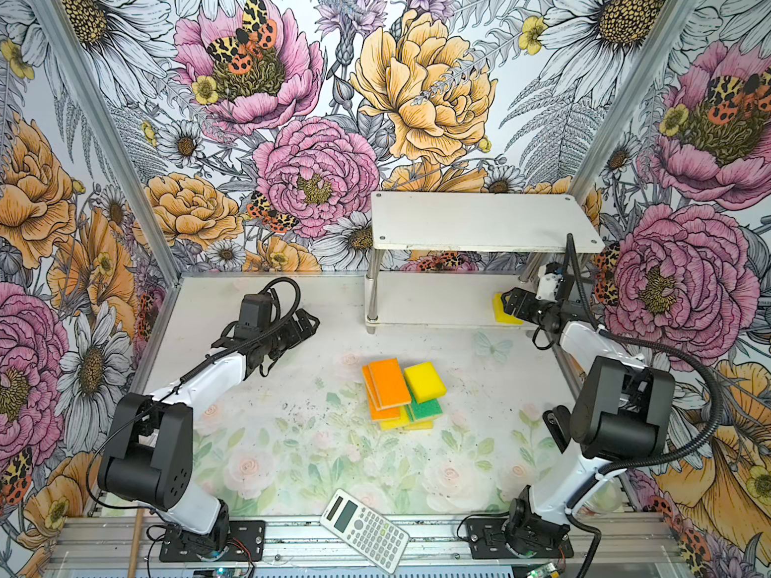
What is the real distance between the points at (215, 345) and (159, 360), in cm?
49.2
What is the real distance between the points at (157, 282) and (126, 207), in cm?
25.6
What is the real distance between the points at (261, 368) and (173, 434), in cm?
30.8
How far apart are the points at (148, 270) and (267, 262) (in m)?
0.360
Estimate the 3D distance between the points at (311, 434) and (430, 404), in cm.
29.2
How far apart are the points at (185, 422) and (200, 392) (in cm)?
6.8
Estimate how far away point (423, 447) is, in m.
0.878
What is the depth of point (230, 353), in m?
0.623
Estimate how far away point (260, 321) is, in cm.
73.2
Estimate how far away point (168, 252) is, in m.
1.207
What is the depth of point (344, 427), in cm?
91.1
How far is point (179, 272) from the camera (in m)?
1.283
